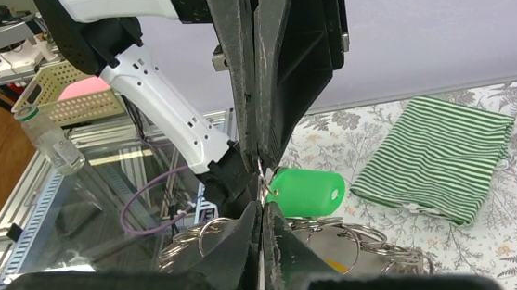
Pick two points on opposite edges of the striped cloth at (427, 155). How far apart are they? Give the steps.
Real size ≈ 18.5 cm
Endpoints: (382, 143), (492, 172)
Size in pixels = √((492 − 382)² + (172 − 143)²) = 114 px
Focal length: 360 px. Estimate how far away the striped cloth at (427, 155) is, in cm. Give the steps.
Depth = focal length × real size ÷ size in pixels = 360 × 18.5 ÷ 114 = 58.4 cm
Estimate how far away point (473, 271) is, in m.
0.51
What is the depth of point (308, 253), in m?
0.09
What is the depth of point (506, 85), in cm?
73.3
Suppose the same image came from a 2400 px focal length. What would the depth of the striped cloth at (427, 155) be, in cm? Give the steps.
Depth = focal length × real size ÷ size in pixels = 2400 × 18.5 ÷ 114 = 389.5 cm
